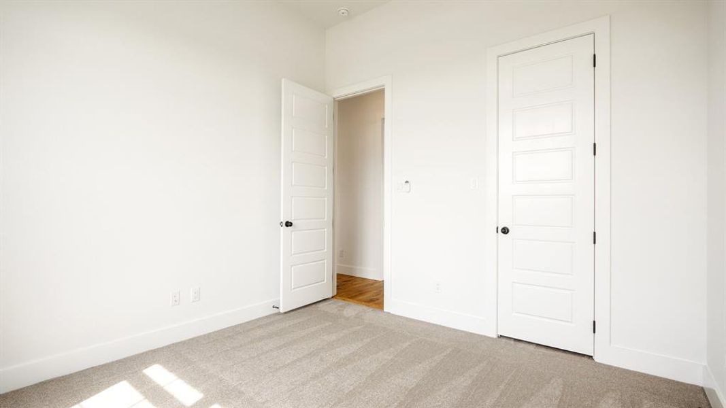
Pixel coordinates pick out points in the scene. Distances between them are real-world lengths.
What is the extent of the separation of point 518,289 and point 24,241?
337 centimetres

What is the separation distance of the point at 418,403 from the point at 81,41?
10.1 ft

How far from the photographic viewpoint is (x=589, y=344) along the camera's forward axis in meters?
2.44

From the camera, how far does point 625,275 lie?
2.32 metres

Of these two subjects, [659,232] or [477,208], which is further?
[477,208]

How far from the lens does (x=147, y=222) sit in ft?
8.45

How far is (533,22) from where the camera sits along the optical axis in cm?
270

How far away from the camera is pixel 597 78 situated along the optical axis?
2.41 metres

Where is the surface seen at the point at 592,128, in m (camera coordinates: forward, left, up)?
(2.43, -1.64, 0.54)

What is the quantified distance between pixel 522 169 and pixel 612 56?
0.95 meters

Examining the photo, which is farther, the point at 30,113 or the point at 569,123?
the point at 569,123

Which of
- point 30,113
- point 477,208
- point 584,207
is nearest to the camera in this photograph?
point 30,113

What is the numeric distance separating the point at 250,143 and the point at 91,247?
1.51 metres

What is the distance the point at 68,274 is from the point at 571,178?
11.5 feet

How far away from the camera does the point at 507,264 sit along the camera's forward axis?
9.12 ft

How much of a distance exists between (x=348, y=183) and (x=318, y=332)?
2.92 m

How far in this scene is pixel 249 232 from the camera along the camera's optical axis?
328cm

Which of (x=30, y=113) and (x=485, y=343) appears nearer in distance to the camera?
(x=30, y=113)

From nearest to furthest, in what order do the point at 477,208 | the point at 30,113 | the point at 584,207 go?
the point at 30,113 → the point at 584,207 → the point at 477,208

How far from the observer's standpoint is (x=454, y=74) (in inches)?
121

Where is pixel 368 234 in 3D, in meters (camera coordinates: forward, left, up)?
(5.14, -0.08, -0.47)

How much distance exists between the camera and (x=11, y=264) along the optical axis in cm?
199

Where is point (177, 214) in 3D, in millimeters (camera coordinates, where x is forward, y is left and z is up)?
(2752, 1493, -85)
